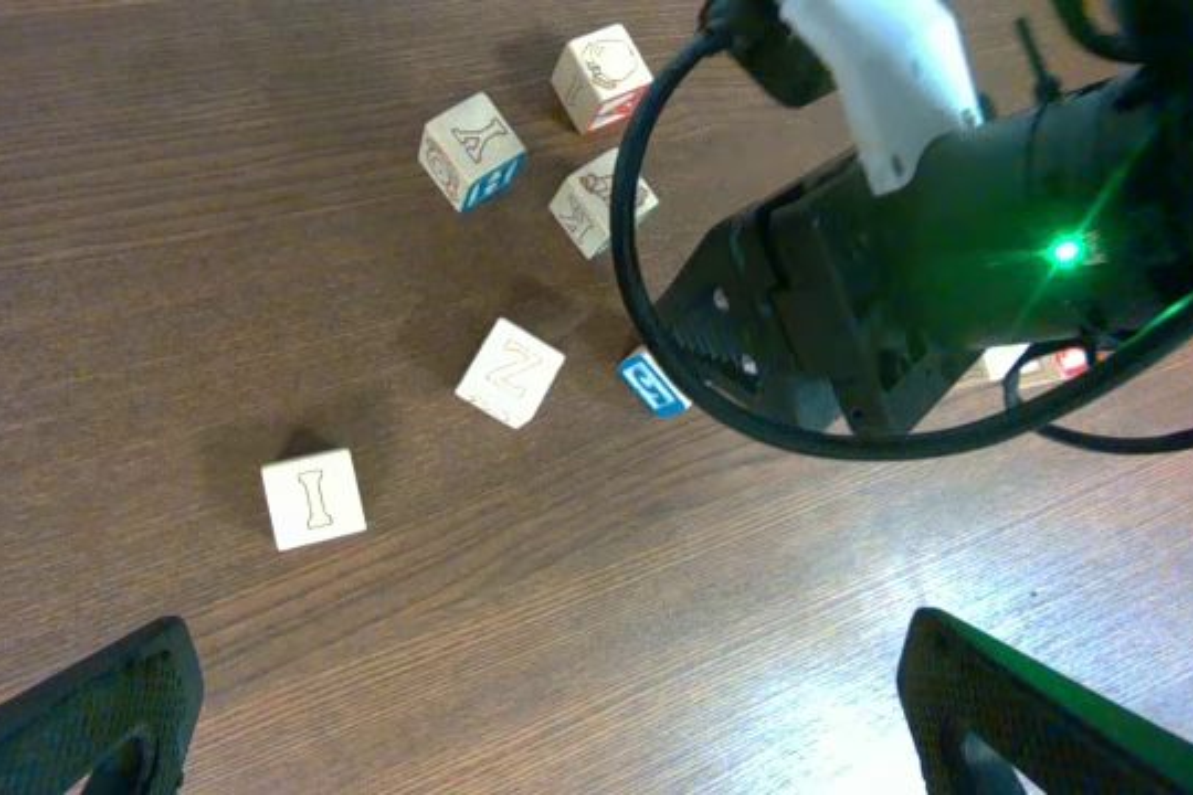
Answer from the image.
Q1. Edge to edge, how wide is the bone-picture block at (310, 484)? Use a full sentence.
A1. In reality, the bone-picture block at (310, 484) is 1.2 inches wide.

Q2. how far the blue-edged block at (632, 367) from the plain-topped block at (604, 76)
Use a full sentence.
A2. Taking depth into account, the blue-edged block at (632, 367) and the plain-topped block at (604, 76) are 5.0 inches apart.

